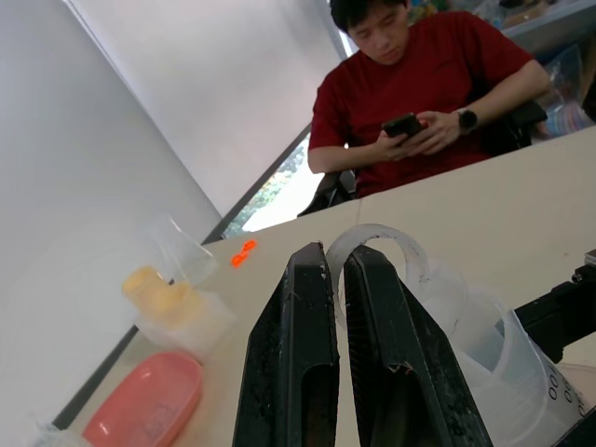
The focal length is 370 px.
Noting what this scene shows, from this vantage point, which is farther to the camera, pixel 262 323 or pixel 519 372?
pixel 519 372

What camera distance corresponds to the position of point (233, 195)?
1096 mm

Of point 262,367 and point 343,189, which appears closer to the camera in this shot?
point 262,367

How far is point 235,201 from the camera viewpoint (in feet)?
3.597

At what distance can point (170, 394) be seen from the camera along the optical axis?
420mm

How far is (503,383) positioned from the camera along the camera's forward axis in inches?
4.36

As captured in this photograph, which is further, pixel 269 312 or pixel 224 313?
pixel 224 313

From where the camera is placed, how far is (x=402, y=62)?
3.265 feet

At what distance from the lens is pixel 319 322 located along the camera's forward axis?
0.065 m

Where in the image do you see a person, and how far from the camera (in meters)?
(419, 88), 0.983 meters

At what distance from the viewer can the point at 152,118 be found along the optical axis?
0.923 m

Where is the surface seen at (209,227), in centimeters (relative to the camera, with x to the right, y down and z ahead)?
(-23.5, 0.7, 99.0)

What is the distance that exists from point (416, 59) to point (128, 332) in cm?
96.5

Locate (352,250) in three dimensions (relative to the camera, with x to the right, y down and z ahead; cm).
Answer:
(1.4, 0.6, 9.2)

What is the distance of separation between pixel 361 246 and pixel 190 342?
418 millimetres

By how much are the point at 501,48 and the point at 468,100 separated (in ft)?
0.451

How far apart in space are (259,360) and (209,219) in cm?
96.6

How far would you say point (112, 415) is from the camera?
41.6 cm
